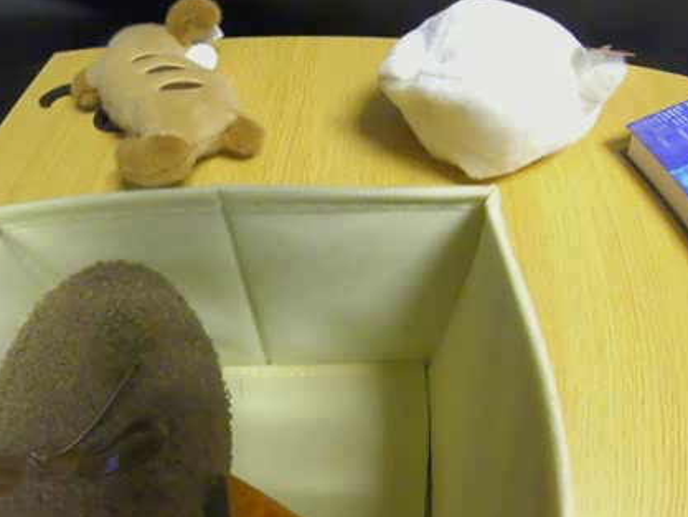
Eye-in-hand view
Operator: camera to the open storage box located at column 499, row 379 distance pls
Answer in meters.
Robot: 0.181 m.
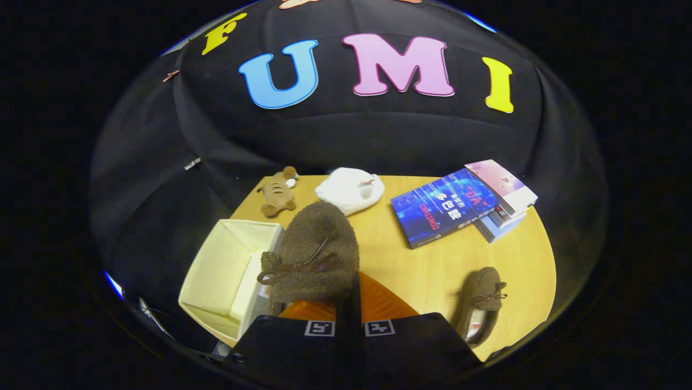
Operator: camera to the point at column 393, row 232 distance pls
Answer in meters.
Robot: 0.445 m.
